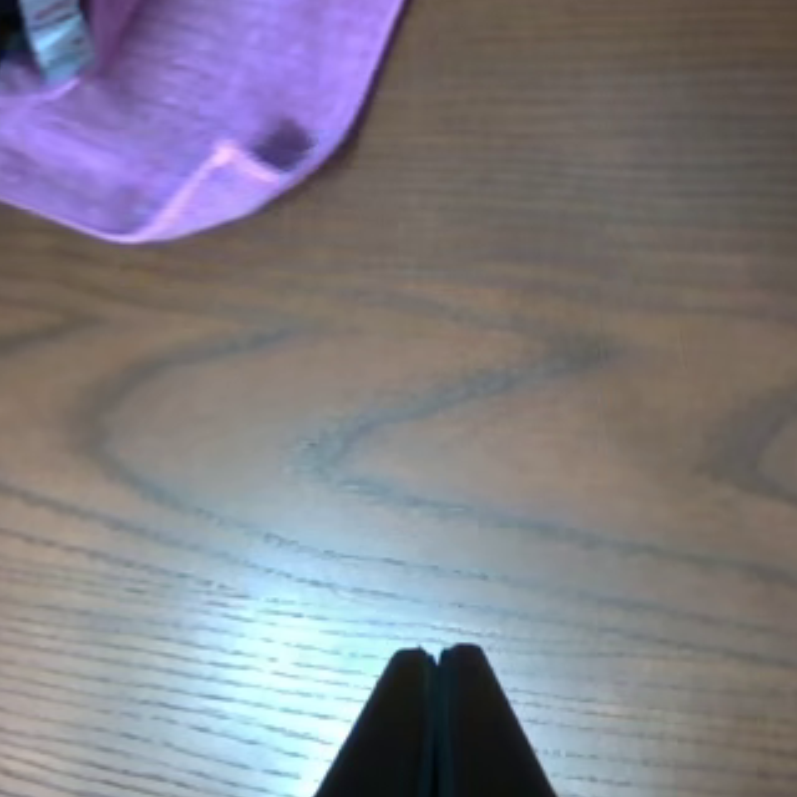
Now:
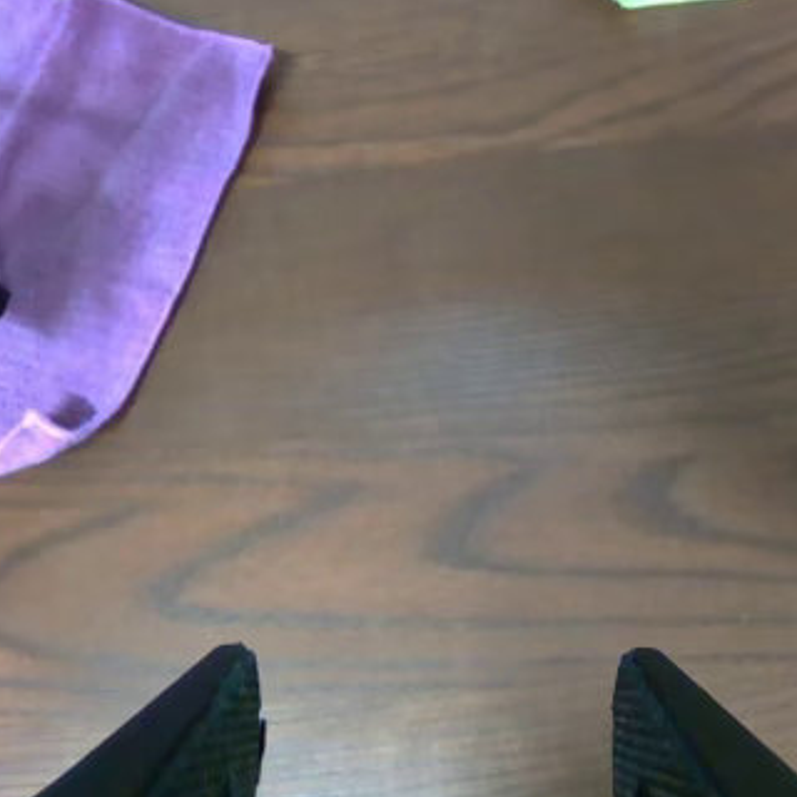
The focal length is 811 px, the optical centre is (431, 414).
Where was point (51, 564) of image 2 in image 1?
[183, 388]
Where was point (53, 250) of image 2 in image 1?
out of view
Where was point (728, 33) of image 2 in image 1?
out of view
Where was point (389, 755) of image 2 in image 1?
[609, 718]
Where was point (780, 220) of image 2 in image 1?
out of view
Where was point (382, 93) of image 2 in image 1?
out of view
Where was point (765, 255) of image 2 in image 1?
out of view
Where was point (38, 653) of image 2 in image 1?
[168, 500]
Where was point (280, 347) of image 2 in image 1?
[517, 112]
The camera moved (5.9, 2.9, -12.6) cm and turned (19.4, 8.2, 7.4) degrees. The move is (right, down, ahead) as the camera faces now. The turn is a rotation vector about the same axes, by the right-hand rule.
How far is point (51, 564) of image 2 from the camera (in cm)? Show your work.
In image 1: (183, 388)
Lens distortion: small
Without the rotation = (183, 388) rotated by (-19.4, -8.2, -7.4) degrees = (47, 723)
Disparity in y = 723 - 564 = 159 px
Pixels from centre = 723 - 414 = 309 px
Depth = (focal length * move down - pixels from centre * move ahead) / disparity = (811 * 2.9 - 309 * (-12.6)) / 159 = (2351.9 - (-3893.4)) / 159 = 6245.3 / 159 = 39.3 cm
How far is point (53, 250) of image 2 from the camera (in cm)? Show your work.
In image 1: out of view, so can't triangulate
Depth by eye: about 45.0 cm
